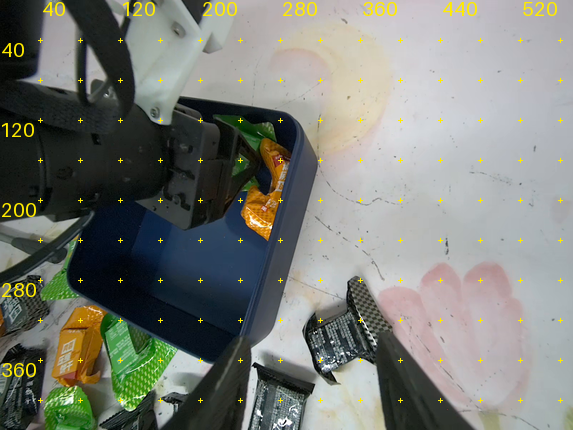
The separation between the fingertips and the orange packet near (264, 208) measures 136 millimetres.
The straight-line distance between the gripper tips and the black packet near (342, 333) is 107 millimetres.
